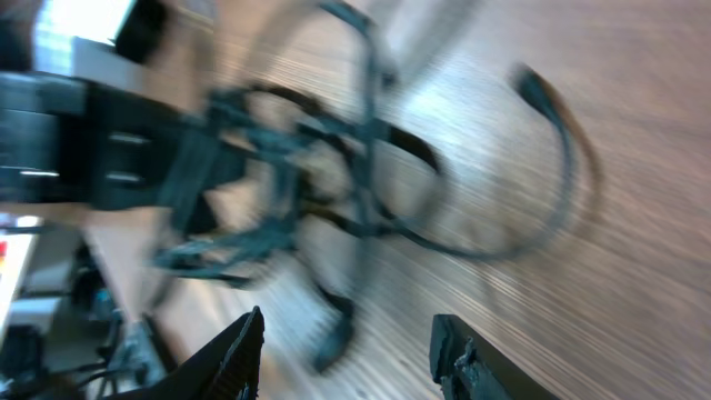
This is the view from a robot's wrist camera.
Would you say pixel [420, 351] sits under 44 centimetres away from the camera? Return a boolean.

True

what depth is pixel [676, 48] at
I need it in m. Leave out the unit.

0.189

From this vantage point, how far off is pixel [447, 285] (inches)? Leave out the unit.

9.7

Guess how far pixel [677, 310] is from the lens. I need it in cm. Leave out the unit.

17.3

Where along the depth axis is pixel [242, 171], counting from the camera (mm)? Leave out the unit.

202

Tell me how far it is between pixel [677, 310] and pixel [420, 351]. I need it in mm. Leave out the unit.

144

